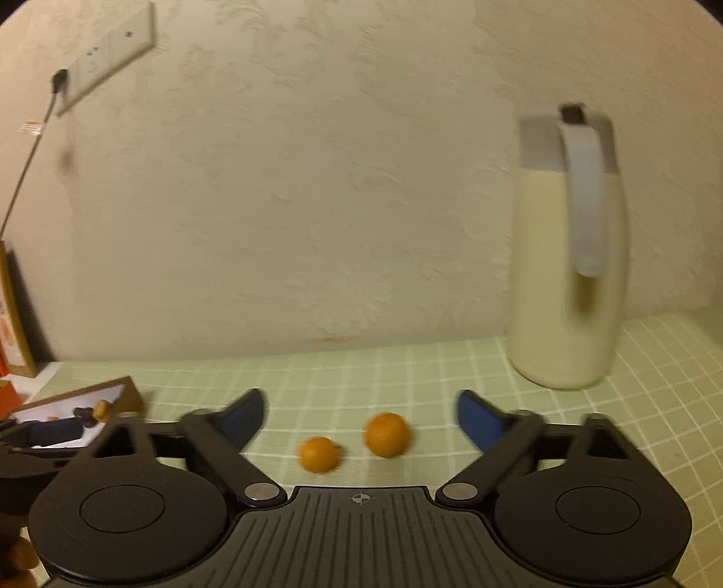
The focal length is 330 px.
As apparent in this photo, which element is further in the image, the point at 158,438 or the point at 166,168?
the point at 166,168

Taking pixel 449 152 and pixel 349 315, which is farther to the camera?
pixel 349 315

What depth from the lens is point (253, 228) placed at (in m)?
0.397

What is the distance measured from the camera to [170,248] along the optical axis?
420 mm

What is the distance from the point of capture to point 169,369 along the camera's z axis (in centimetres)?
45.4

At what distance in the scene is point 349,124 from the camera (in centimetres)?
33.0

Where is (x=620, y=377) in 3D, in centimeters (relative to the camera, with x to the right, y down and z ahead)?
(28.0, 7.1, 28.3)

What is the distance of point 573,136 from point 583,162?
2.3cm

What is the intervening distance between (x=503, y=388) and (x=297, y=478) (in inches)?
8.57

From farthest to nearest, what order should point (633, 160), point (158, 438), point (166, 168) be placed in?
point (166, 168) > point (633, 160) > point (158, 438)

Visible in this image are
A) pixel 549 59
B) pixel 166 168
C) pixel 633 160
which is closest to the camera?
pixel 549 59

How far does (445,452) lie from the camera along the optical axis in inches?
10.43

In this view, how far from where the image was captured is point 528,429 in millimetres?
80

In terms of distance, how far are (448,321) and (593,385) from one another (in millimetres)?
199

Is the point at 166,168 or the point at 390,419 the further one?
the point at 166,168

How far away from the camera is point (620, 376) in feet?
0.928

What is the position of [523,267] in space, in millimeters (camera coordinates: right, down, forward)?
(149, -41, 287)

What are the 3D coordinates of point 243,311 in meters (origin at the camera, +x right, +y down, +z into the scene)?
(-0.164, -0.001, 0.452)

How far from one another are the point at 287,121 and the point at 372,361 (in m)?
0.297

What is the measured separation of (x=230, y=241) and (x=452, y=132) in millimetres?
299

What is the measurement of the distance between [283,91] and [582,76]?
35.2cm

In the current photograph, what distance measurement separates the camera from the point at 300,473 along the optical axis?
269 millimetres

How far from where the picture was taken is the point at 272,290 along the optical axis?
432mm
